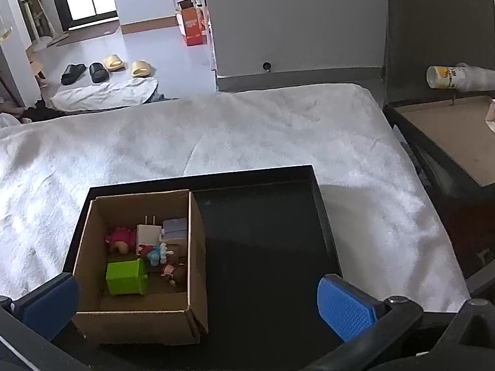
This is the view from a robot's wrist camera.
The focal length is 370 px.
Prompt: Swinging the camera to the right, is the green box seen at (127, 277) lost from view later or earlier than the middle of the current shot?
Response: Earlier

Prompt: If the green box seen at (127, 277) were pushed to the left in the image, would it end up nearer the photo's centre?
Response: No

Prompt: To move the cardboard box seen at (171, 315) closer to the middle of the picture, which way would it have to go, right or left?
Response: Right

